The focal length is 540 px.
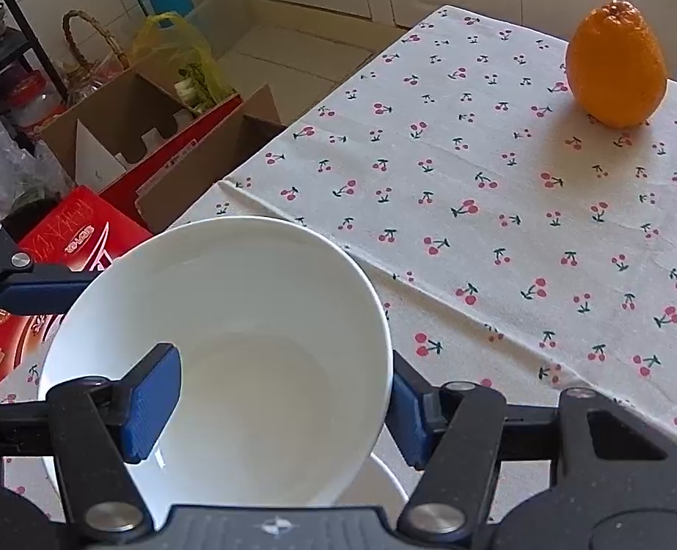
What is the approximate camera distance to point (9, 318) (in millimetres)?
578

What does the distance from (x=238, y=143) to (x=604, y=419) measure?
0.825 meters

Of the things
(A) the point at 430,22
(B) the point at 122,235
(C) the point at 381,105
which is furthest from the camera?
(B) the point at 122,235

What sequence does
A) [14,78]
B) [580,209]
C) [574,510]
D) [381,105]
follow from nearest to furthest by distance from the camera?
[574,510] < [580,209] < [381,105] < [14,78]

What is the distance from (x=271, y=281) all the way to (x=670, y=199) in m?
0.302

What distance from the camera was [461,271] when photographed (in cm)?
33.2

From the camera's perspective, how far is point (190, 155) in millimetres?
782

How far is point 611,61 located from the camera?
32.7 centimetres

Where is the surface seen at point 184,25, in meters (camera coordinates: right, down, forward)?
(-0.369, -0.611, 1.202)

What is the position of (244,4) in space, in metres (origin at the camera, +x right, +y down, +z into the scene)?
(-0.298, -0.898, 1.644)

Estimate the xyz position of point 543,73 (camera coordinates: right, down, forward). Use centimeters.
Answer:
(18.1, -16.8, 42.6)

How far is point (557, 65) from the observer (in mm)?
428

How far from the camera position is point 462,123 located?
406mm

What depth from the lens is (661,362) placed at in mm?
270

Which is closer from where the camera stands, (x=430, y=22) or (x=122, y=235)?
(x=430, y=22)

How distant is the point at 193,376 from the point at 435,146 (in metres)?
0.289

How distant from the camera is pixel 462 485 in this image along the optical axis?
0.225ft

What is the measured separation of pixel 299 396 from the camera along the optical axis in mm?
156

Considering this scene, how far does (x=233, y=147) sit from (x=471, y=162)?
54.8cm

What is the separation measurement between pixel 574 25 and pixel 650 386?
0.985m

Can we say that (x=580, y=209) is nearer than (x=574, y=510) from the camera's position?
No

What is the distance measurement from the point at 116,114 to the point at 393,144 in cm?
83.3

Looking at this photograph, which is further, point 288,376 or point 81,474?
point 288,376
